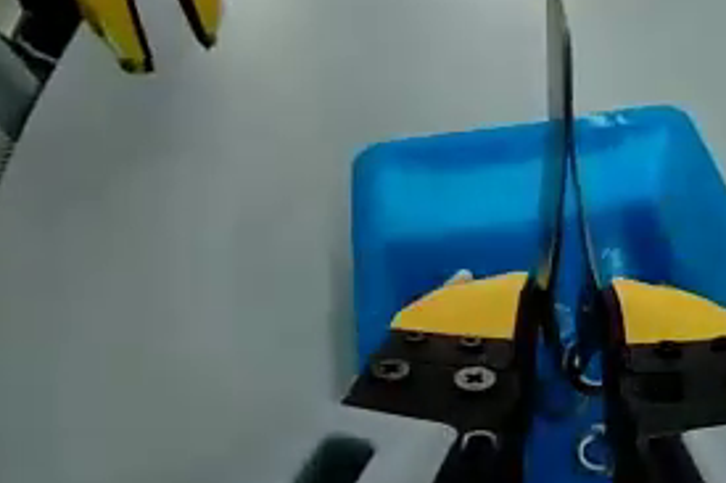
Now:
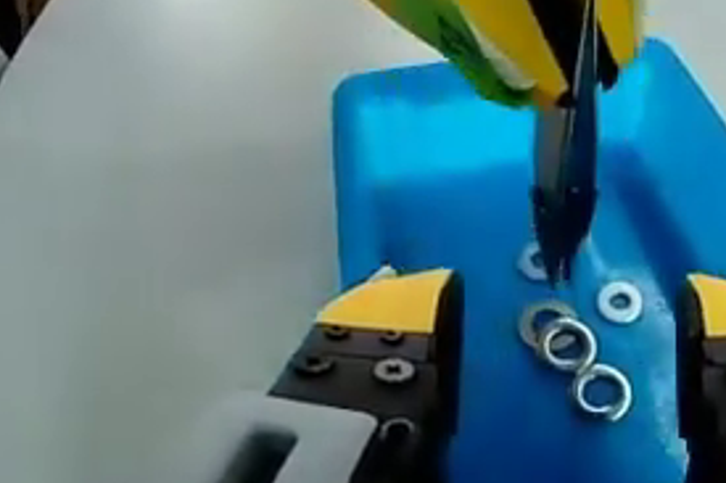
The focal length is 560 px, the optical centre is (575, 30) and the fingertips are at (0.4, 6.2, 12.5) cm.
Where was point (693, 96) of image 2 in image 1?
[701, 158]
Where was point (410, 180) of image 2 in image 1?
[426, 237]
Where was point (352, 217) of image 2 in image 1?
[368, 272]
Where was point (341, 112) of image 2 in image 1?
[361, 177]
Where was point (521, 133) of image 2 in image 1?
[532, 195]
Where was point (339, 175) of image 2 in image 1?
[356, 233]
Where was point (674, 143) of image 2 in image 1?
[685, 203]
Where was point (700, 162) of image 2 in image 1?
[704, 221]
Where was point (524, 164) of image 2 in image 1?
[533, 223]
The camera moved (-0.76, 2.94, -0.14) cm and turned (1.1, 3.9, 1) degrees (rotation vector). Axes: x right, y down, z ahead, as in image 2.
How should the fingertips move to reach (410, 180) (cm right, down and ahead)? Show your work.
Same point in image 1: (426, 237)
Lens distortion: too large to triangulate
Estimated depth: about 20.0 cm
Right of the camera: about -6.2 cm
Down from the camera: about 5.7 cm
From the fingertips = (right, down, depth) - fingertips = (-6.2, 5.7, 20.0) - (0.4, 6.2, 12.5) = (-6.6, -0.5, 7.5) cm
Between the fingers? no
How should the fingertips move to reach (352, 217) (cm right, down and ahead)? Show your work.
Same point in image 1: (368, 272)
Lens distortion: too large to triangulate
Estimated depth: about 13.5 cm
Right of the camera: about -5.9 cm
Down from the camera: about 5.0 cm
From the fingertips = (right, down, depth) - fingertips = (-5.9, 5.0, 13.5) - (0.4, 6.2, 12.5) = (-6.3, -1.2, 1.0) cm
Between the fingers? no
